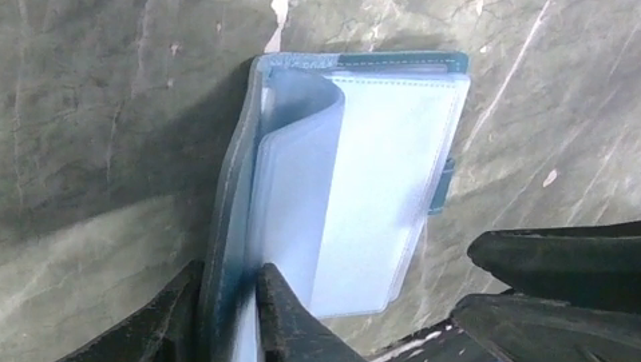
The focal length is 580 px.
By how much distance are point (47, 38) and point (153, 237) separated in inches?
2.65

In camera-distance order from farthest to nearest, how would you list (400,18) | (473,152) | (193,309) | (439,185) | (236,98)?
(473,152) → (439,185) → (400,18) → (236,98) → (193,309)

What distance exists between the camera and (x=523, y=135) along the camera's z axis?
0.269 metres

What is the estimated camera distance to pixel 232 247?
0.135m

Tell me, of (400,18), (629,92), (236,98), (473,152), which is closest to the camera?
(236,98)

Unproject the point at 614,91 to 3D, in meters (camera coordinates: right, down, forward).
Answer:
(0.142, -0.043, 0.300)

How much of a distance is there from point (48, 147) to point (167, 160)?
1.33 inches

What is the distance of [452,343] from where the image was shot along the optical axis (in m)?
0.329

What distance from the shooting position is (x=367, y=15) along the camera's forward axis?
0.592 ft

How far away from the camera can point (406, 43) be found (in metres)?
0.196

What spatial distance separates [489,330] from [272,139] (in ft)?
0.312

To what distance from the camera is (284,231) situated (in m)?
0.148

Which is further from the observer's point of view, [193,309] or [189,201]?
[189,201]

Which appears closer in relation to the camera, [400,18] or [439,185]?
[400,18]

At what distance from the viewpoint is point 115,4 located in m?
0.132

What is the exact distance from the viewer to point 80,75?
5.27 inches

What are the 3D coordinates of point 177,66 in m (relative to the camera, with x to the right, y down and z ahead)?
(-0.038, -0.030, 0.149)

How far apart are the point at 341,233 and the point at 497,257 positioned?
5.5 centimetres

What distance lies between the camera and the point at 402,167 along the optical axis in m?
0.198

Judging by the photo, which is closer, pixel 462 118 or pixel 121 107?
pixel 121 107

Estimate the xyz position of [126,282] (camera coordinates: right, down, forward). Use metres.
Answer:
(-0.060, 0.031, 0.171)

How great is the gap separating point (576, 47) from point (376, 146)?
0.124 m

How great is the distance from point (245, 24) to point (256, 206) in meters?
0.052
